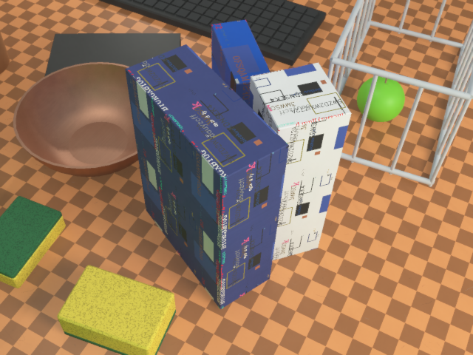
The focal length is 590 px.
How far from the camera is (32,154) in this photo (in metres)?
0.646

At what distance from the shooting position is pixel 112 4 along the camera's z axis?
921 mm

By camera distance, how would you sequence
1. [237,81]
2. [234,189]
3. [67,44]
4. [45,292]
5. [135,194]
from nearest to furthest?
[234,189], [237,81], [45,292], [135,194], [67,44]

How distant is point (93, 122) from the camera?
0.755 meters

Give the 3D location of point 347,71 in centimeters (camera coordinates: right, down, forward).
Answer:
(15.3, -14.6, 81.1)

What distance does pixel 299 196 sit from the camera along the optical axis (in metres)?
0.559

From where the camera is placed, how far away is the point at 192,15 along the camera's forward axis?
2.903ft

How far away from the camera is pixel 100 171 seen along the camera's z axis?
648mm

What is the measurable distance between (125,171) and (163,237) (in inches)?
4.28

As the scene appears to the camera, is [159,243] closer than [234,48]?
No

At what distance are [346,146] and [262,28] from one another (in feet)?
0.786

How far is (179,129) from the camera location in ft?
1.539

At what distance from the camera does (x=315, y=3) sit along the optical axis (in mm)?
944

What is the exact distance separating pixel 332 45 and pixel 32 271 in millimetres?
528

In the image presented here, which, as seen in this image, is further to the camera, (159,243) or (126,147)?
(126,147)

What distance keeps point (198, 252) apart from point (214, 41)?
0.722 ft

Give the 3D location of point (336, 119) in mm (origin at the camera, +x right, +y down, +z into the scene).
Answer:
(83, -48, 490)
